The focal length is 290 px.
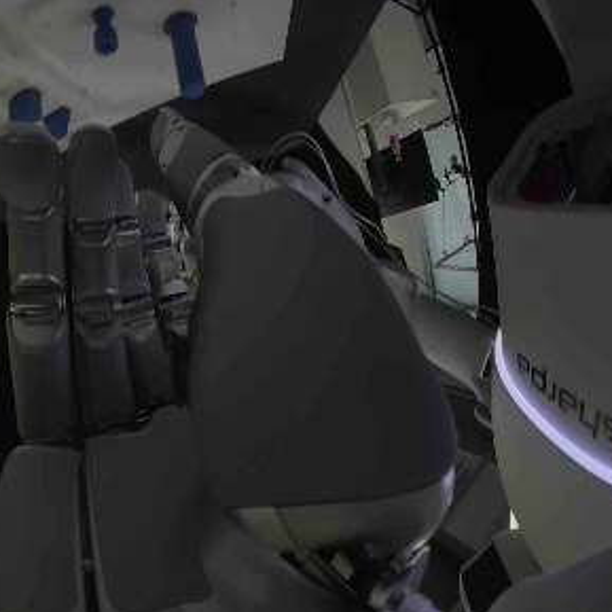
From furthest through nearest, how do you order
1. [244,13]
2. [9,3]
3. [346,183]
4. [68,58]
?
[346,183] > [244,13] > [68,58] > [9,3]

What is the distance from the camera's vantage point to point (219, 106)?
277 millimetres

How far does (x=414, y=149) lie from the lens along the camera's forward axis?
5.033 feet

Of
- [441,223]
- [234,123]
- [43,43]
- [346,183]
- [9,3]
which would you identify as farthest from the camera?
[441,223]

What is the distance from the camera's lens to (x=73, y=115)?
0.497 feet

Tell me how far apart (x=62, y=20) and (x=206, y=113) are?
21.7 cm

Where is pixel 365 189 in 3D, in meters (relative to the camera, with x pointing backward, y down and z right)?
(-1.582, -0.517, 0.355)

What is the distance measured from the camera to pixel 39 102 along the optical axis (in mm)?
106

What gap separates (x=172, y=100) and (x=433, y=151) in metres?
3.628

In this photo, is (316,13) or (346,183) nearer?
(316,13)

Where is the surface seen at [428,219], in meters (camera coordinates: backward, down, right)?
(-3.691, -0.860, 1.694)

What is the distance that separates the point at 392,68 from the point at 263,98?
1459 mm

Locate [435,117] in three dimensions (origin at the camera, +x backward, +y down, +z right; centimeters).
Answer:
(-279.1, -156.7, 153.4)

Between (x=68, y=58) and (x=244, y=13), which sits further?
(x=244, y=13)

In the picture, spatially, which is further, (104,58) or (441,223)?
(441,223)

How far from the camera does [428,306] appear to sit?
1.665ft

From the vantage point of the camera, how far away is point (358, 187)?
1.565m

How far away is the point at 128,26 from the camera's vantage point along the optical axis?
0.342 feet

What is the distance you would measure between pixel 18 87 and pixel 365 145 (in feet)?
6.359

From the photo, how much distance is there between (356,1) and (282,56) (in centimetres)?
8.2

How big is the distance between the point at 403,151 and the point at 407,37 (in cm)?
57.0

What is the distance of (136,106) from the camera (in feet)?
0.640

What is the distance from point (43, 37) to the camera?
7.5 cm
